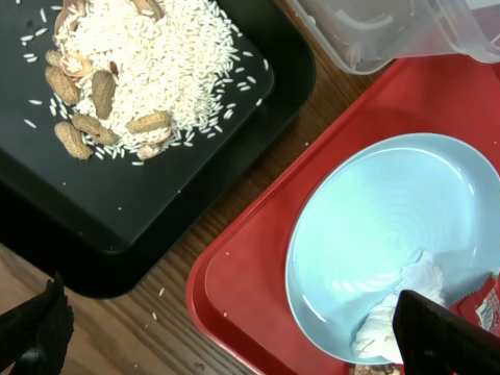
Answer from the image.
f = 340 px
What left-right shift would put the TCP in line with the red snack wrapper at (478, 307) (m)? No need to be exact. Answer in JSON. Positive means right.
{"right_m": 0.19}
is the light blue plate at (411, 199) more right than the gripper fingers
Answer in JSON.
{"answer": true}
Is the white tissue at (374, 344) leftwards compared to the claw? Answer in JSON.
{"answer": false}
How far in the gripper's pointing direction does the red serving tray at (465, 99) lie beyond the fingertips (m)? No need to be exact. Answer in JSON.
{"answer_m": 0.19}
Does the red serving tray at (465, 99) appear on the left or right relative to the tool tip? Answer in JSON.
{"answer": "right"}
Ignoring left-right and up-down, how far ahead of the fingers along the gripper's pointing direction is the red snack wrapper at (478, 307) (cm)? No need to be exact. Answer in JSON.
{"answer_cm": 12}
